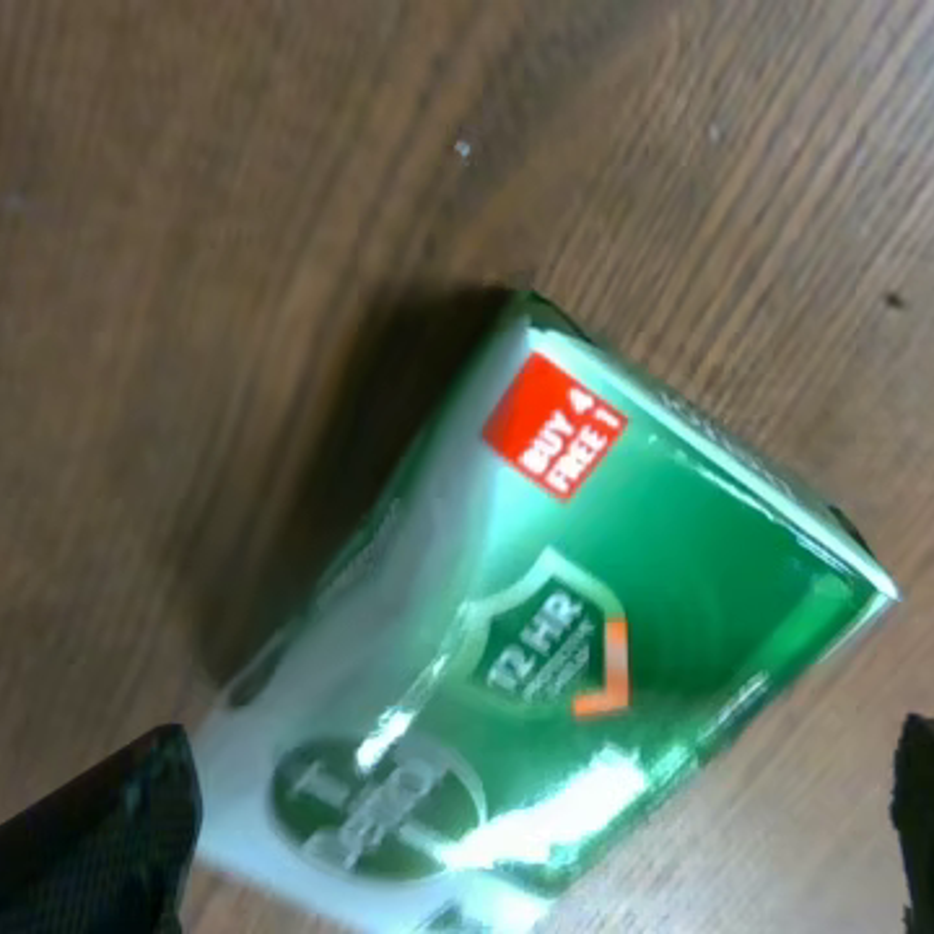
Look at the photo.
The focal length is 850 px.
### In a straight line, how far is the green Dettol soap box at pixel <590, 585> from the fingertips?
2 centimetres.

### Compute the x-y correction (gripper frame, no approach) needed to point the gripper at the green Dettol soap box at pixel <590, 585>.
Right: 1 centimetre, up: 2 centimetres.

